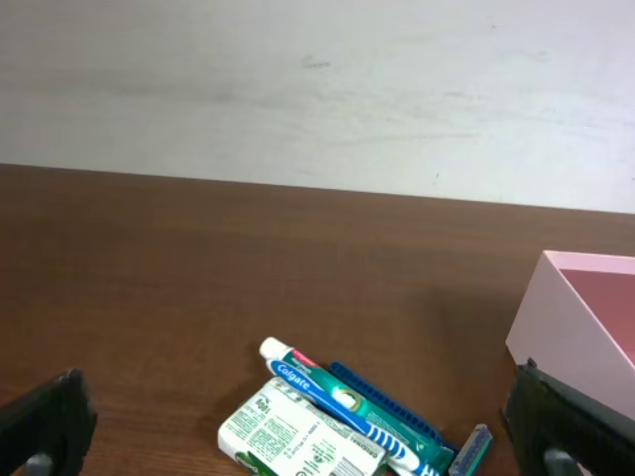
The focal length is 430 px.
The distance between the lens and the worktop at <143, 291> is forty centimetres.
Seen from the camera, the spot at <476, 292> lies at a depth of forty-three centimetres.
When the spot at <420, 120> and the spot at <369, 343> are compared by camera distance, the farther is the spot at <420, 120>.
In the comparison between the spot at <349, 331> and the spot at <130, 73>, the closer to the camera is the spot at <349, 331>.
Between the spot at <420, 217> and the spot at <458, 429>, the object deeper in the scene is the spot at <420, 217>.
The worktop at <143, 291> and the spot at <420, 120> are forty centimetres apart.
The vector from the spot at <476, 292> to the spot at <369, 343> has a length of fourteen centimetres.
